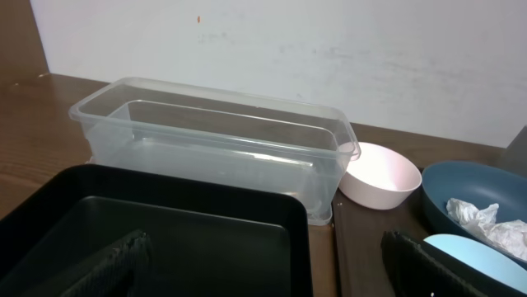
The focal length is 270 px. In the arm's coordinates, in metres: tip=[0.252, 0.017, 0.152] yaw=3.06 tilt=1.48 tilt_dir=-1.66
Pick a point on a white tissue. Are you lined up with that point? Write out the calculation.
White tissue: pixel (504, 235)
Spot straight below the gripper: below the image
Gap right in the image ≈ 0.282 m
Gap up in the image ≈ 0.136 m
Image right, in the arm's axes = (cos(yaw), sin(yaw)) = (cos(3.06), sin(3.06)) = (-0.997, 0.082)
Image up, in the arm's axes = (-sin(yaw), cos(yaw)) = (-0.082, -0.997)
Move = gap right × image right + gap up × image up = 0.282 × (-0.997, 0.082) + 0.136 × (-0.082, -0.997) = (-0.292, -0.112) m
Target = tip + move = (0.252, 0.017) + (-0.292, -0.112) = (-0.040, -0.095) m
Length of the move = √((-0.292)² + (-0.112)²) = 0.313 m
Lined up (within 0.02 m)? 0.313 ≥ 0.02, so no
